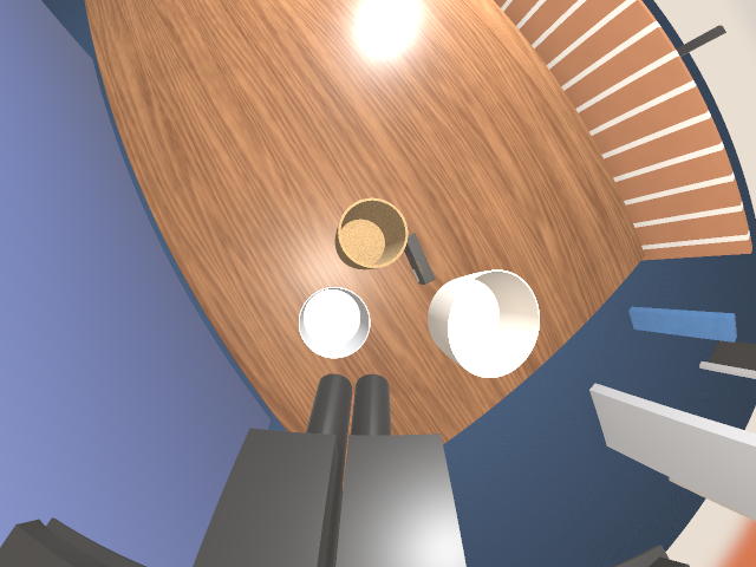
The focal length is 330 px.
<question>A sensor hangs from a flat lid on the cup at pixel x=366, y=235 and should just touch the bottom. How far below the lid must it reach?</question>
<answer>9.8 centimeters</answer>
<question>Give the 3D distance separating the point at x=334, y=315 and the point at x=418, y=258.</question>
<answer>13.9 centimeters</answer>
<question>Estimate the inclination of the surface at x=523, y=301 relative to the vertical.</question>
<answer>4°</answer>
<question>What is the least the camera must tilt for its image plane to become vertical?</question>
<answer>79°</answer>
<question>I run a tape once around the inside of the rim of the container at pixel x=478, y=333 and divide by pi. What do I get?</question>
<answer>13.4 centimeters</answer>
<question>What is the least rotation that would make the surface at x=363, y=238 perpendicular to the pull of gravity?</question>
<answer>0°</answer>
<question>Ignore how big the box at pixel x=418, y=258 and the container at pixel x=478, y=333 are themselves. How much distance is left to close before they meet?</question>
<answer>1.9 centimeters</answer>
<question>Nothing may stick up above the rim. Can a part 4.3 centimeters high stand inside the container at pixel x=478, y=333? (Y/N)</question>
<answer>Y</answer>
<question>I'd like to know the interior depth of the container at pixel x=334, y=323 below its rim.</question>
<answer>6.0 centimeters</answer>
